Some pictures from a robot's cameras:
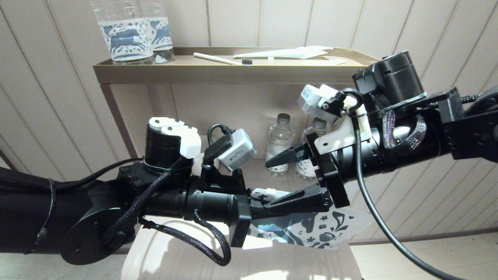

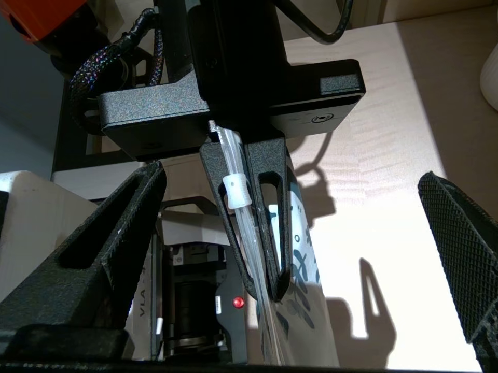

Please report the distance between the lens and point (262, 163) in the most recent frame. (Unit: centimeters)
About 14.6 cm.
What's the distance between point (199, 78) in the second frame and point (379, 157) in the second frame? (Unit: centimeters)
About 24.3 cm.
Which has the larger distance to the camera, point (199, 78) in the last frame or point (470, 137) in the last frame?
Point (470, 137) in the last frame.
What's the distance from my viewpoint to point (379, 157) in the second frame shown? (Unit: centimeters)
About 33.1 cm.
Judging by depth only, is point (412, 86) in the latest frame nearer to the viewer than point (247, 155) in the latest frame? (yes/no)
No.
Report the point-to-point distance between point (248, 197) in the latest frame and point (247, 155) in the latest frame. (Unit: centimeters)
About 2.1 cm.
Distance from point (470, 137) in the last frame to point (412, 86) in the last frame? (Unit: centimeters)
About 8.1 cm.
